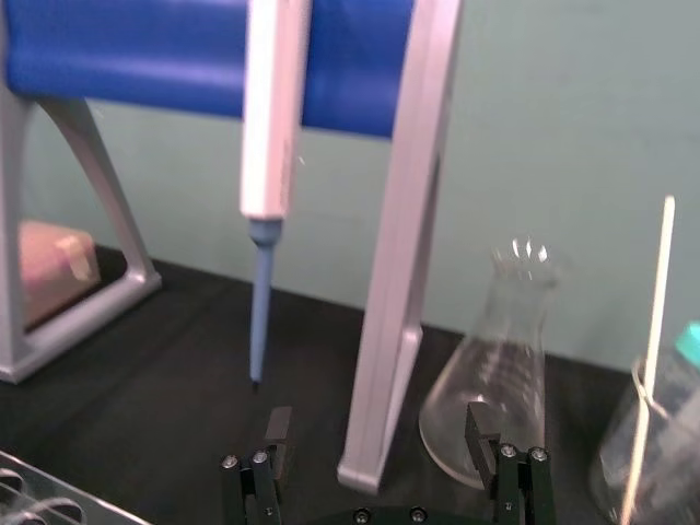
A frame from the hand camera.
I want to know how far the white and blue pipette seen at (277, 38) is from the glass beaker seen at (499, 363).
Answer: Approximately 201 millimeters.
